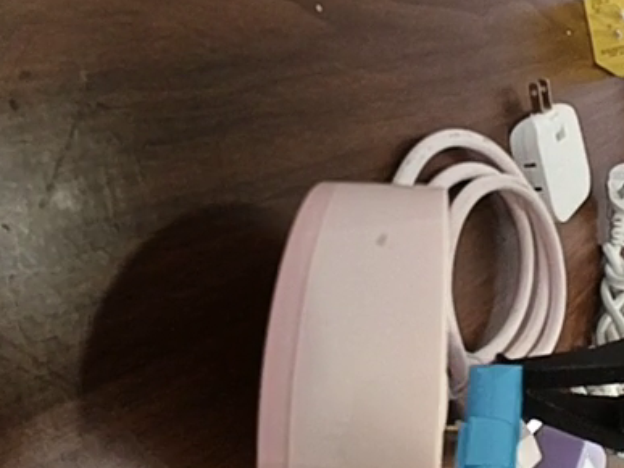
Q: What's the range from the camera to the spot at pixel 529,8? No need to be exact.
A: Measured from the camera, the spot at pixel 529,8 is 288 millimeters away.
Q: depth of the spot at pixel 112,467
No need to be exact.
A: The distance from the camera to the spot at pixel 112,467 is 119 millimeters.
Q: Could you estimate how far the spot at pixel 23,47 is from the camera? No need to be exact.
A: The spot at pixel 23,47 has a depth from the camera of 109 millimeters.
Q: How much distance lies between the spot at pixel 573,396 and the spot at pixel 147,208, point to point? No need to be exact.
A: Taking depth into account, the spot at pixel 573,396 and the spot at pixel 147,208 are 148 millimeters apart.
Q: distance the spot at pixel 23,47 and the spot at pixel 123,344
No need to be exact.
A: The spot at pixel 23,47 and the spot at pixel 123,344 sit about 74 millimeters from each other.
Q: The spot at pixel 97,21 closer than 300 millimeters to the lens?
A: Yep
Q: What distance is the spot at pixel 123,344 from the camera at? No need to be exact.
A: From the lens, the spot at pixel 123,344 is about 125 millimeters away.
